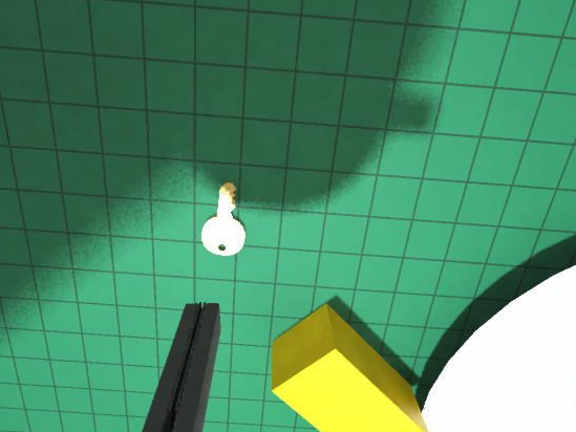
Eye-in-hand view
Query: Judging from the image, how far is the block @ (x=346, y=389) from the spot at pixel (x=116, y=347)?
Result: 135 mm
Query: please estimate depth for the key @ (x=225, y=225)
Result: 197 mm
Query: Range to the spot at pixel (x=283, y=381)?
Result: 197 mm
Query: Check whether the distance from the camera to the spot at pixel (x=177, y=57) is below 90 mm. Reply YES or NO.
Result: NO
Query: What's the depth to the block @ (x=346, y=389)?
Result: 198 mm
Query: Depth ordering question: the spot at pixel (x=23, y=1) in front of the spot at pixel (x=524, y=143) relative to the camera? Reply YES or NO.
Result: YES
